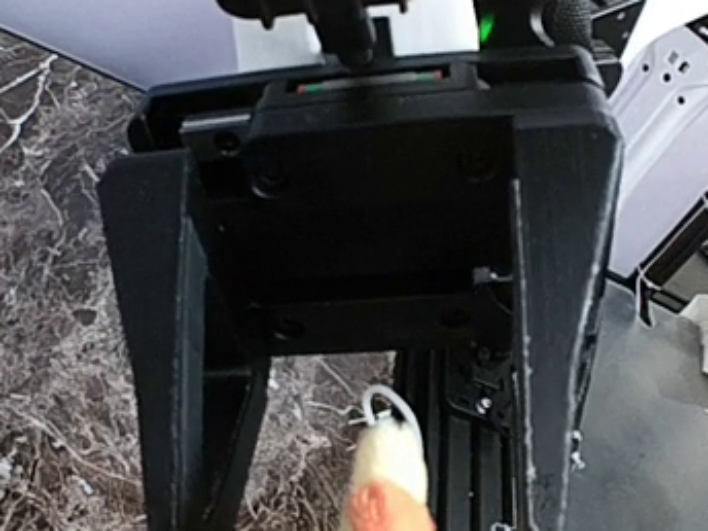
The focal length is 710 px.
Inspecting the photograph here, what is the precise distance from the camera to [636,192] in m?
0.777

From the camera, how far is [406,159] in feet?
0.443

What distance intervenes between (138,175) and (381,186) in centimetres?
4.8

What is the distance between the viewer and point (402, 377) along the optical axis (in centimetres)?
57.3

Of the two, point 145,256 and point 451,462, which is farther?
point 451,462

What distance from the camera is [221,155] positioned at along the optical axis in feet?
0.475

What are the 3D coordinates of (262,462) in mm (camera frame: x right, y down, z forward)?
(-62, 132, 462)

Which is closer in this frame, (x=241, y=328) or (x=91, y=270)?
(x=241, y=328)

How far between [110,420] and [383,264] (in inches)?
13.16

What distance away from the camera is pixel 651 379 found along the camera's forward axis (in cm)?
72.9

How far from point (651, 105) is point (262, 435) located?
1.157 feet

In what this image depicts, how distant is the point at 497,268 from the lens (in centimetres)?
15.7

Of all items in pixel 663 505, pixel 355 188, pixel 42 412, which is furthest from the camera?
pixel 663 505

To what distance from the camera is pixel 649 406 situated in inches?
27.24

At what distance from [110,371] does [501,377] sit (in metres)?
0.339

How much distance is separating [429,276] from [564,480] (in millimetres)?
71

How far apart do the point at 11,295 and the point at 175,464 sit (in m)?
0.413

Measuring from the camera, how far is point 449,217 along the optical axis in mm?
147

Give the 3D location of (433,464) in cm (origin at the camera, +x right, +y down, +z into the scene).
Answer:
(6.0, 15.1, 52.3)

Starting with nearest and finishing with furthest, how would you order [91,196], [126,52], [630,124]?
[630,124]
[91,196]
[126,52]

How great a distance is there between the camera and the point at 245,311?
0.157 m

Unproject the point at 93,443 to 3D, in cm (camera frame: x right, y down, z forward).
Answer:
(-16.4, 11.2, 41.5)

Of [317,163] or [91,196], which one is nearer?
[317,163]
